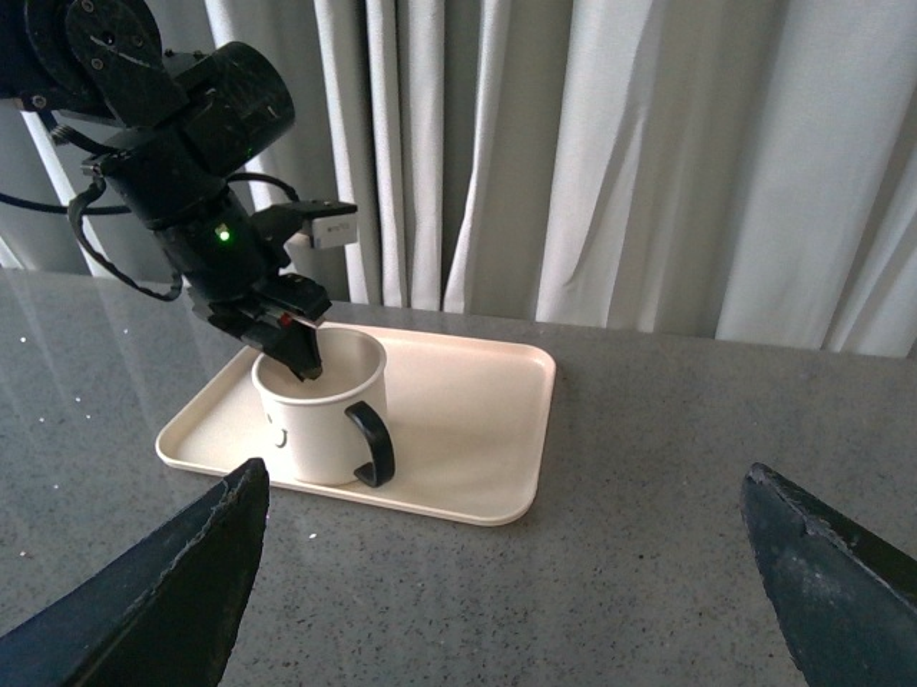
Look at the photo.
Determine how far the end effector tips are from the mug at pixel column 325, row 421. (Unit: centimetres)
It's 30.8 centimetres.
